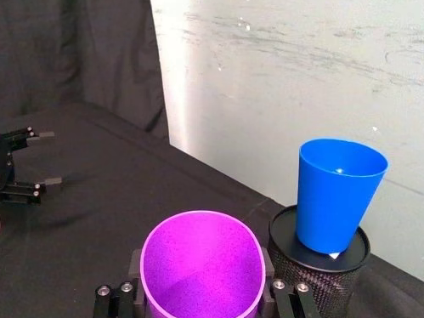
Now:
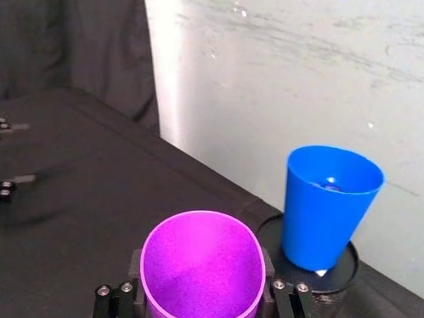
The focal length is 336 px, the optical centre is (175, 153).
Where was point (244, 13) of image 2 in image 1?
[248, 27]
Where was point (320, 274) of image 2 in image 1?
[333, 256]
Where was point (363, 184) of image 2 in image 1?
[369, 169]
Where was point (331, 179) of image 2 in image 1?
[340, 170]
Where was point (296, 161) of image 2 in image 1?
[307, 152]
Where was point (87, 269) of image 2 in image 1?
[112, 266]
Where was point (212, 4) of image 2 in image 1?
[217, 20]
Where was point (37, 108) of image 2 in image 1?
[53, 122]
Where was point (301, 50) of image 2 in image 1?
[304, 60]
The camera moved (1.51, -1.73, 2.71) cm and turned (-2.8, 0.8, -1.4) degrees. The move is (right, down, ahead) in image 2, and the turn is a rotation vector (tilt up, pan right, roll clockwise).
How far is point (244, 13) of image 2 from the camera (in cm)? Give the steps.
In image 1: (248, 27)
Lens distortion: small
Corrected for the turn = (248, 27) rotated by (2.8, -0.8, 1.4) degrees = (248, 10)
Shift in x = 248 - 244 = 4 px, too small to triangulate
Depth ~ 72.1 cm
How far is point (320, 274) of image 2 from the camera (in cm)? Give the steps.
In image 1: (333, 256)
Lens distortion: small
Corrected for the turn = (333, 256) rotated by (2.8, -0.8, 1.4) degrees = (323, 241)
Shift in y = 241 - 274 = -33 px
Pixels from centre = 241 - 153 = 88 px
Depth = (focal length * move down - pixels from centre * move ahead) / shift = (336 * (-1.73) - 88 * 2.71) / (-33) = (-581.28 - 238.48) / (-33) = -819.76 / (-33) = 24.8 cm
